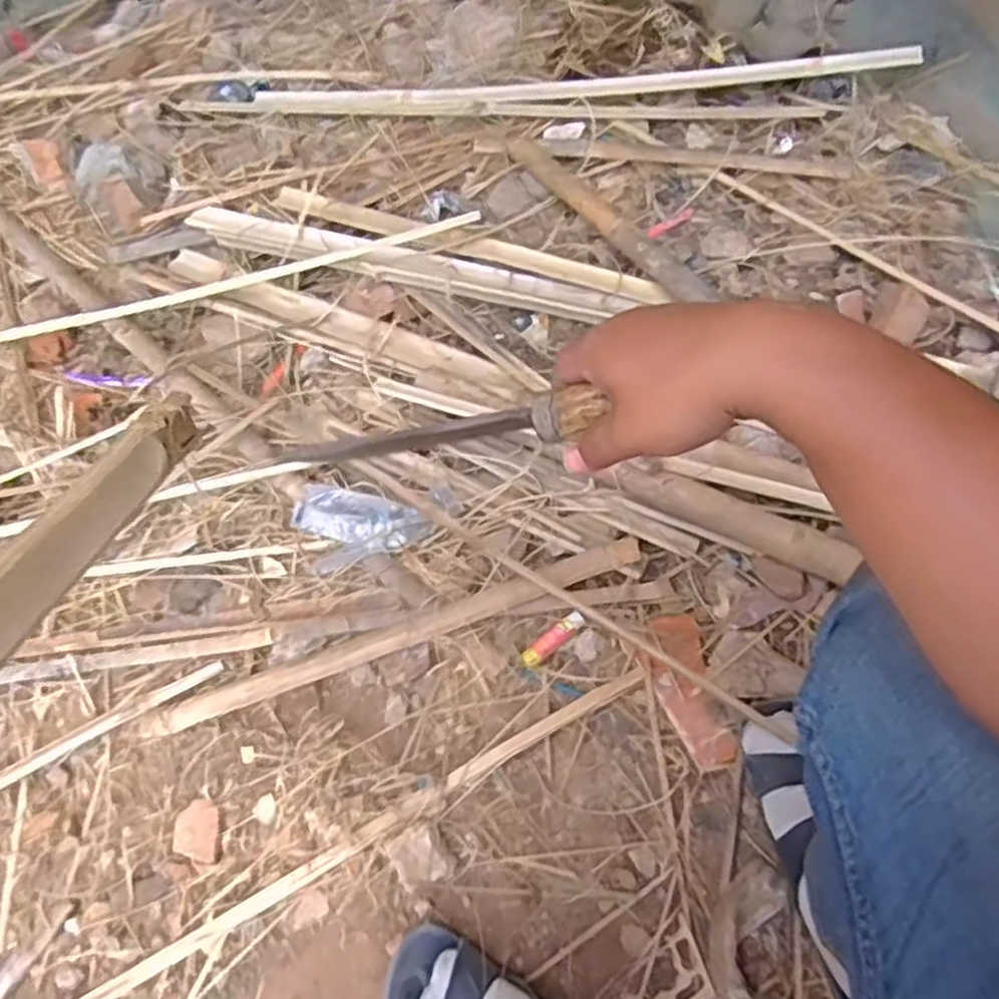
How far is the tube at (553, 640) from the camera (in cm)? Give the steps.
Edges: (523, 665), (581, 614)
True size ≈ 8.0 cm
Apparent size = √((581 − 523)² + (665 − 614)²) = 77 px
Focal length ≈ 760 px
Depth = focal length × true size ÷ apparent size = 760 × 8.0 ÷ 77 = 79.0 cm
